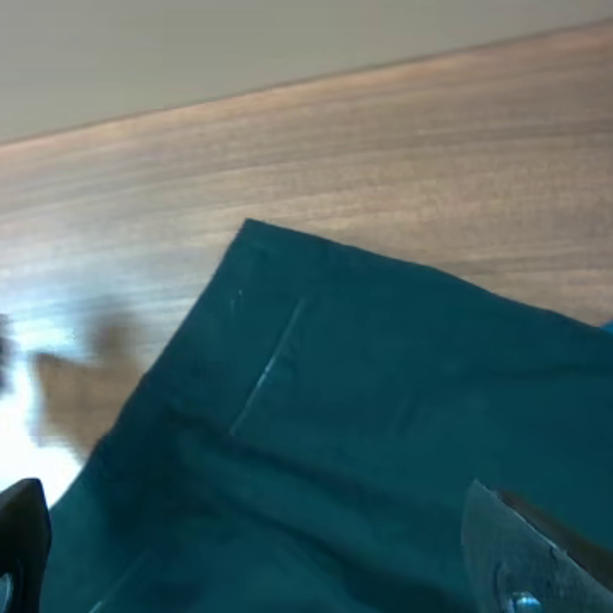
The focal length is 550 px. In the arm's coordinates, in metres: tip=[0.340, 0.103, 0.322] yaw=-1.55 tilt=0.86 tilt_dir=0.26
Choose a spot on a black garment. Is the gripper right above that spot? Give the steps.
Black garment: at (358, 385)
Spot straight below the gripper: (392, 531)
Gap right in the picture ≈ -0.019 m
Gap up in the picture ≈ 0.107 m
Picture right, in the arm's axes = (cos(yaw), sin(yaw)) = (cos(-1.55), sin(-1.55)) = (0.021, -1.000)
Picture up, in the arm's axes = (-sin(yaw), cos(yaw)) = (1.000, 0.021)
Move = gap right × picture right + gap up × picture up = -0.019 × (0.021, -1.000) + 0.107 × (1.000, 0.021) = (0.107, 0.021) m
Goal = tip + move = (0.340, 0.103) + (0.107, 0.021) = (0.447, 0.124) m
Length of the move = √(0.107² + 0.021²) = 0.109 m
Lined up (within 0.02 m)? 0.109 ≥ 0.02, so no
